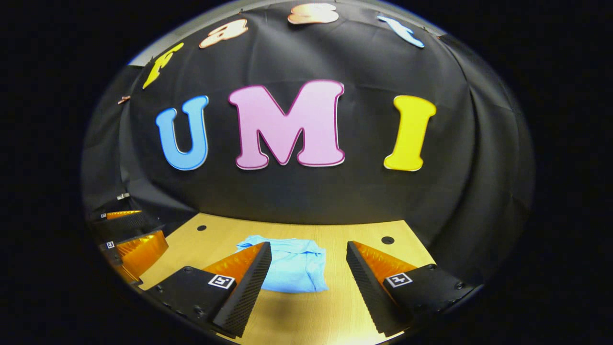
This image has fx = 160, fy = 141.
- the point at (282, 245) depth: 20.2 inches
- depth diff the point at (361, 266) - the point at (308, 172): -16.1 inches
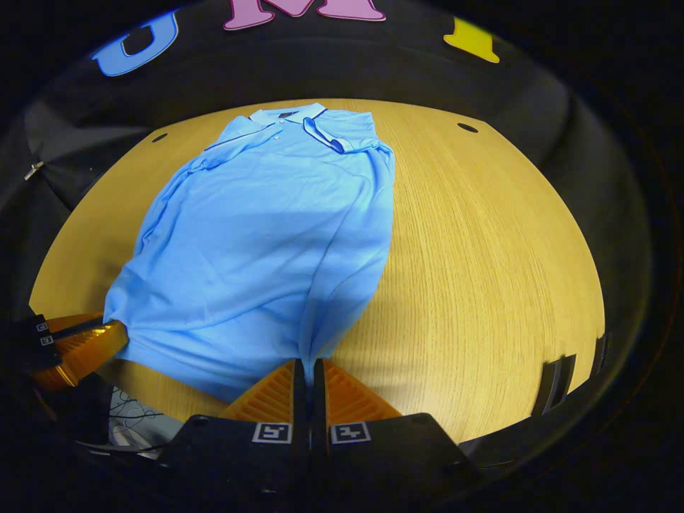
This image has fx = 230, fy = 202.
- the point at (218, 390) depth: 4.8 inches
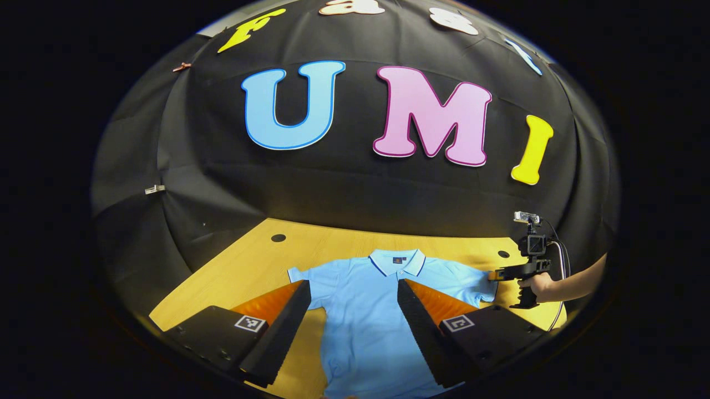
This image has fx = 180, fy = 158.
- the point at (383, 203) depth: 21.5 inches
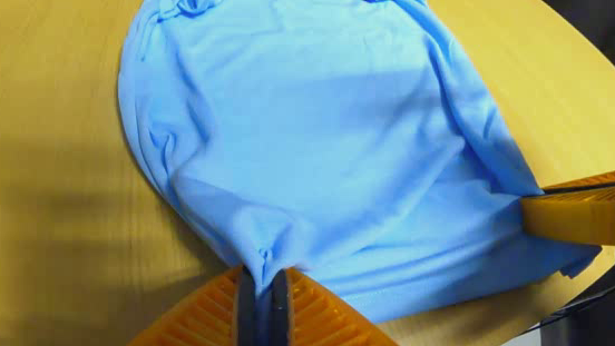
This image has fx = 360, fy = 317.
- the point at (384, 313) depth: 6.6 inches
